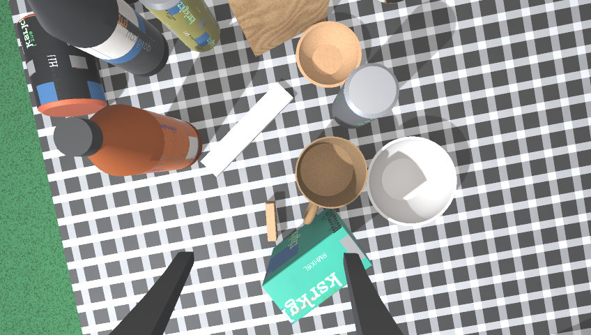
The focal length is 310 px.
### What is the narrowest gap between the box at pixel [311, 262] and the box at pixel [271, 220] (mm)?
9

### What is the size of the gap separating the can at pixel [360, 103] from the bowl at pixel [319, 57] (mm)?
6

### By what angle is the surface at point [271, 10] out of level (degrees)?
90

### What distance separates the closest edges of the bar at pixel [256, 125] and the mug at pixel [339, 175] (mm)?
63

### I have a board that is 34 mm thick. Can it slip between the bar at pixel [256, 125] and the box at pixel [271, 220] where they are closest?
Yep.

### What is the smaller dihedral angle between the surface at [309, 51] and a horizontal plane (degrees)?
42

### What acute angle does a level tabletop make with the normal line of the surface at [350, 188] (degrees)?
5

